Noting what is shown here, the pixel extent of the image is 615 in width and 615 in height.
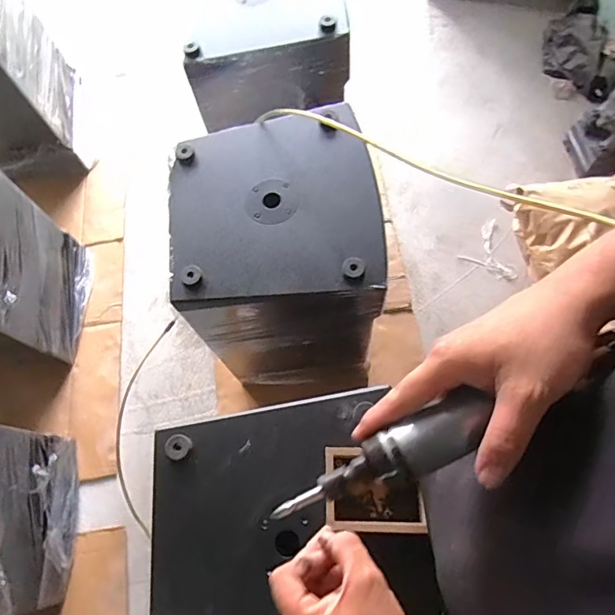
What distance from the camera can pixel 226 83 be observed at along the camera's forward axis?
109.4 centimetres

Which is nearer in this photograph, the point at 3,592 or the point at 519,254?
the point at 3,592

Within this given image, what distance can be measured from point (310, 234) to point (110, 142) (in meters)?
1.237

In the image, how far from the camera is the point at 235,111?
3.778 feet

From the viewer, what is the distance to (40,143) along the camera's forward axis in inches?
59.66

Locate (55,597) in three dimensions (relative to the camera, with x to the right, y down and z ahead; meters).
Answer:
(-0.646, 0.743, 1.169)

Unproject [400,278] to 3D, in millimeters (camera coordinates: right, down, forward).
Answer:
(296, -92, 1506)

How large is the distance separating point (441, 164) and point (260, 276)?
1179 millimetres

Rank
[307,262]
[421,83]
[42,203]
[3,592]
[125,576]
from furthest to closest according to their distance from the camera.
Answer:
[421,83] → [42,203] → [125,576] → [3,592] → [307,262]

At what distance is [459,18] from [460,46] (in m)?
0.153

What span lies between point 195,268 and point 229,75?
53.2 centimetres

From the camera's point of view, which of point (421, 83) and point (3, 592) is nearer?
point (3, 592)

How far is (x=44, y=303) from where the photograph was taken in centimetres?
133.6

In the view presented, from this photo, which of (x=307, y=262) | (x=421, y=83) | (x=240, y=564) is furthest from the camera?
(x=421, y=83)

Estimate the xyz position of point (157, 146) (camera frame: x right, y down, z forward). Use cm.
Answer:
(-51.3, -55.0, 157.4)

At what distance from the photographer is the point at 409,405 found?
327 mm

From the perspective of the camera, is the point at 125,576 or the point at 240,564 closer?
the point at 240,564

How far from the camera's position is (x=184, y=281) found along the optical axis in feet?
2.688

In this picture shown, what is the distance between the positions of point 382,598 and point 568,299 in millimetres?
261

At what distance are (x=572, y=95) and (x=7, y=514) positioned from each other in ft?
7.038

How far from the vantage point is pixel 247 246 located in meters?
0.856

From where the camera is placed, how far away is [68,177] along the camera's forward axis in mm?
1641

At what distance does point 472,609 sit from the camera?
356 mm
